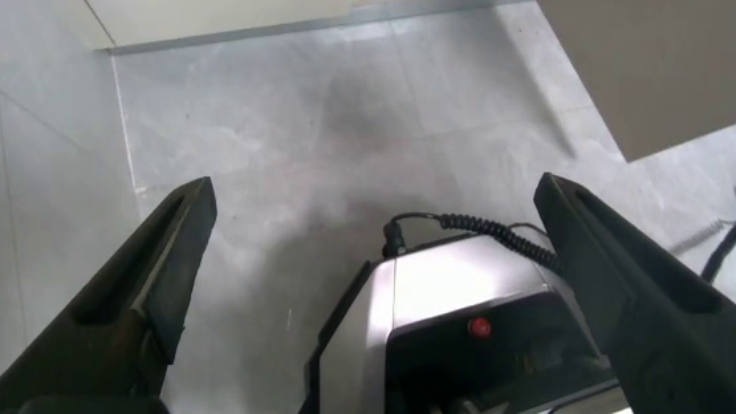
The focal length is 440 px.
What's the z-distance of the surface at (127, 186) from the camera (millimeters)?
It's about 718 mm away.
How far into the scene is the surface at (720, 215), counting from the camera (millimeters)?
Somewhere near 995 mm.
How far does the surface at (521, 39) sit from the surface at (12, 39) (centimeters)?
Close to 92.8 cm.
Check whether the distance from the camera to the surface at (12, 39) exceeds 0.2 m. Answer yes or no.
Yes
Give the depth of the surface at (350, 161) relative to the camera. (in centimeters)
The depth is 84.5 cm.
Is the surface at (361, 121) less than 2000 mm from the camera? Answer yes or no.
Yes
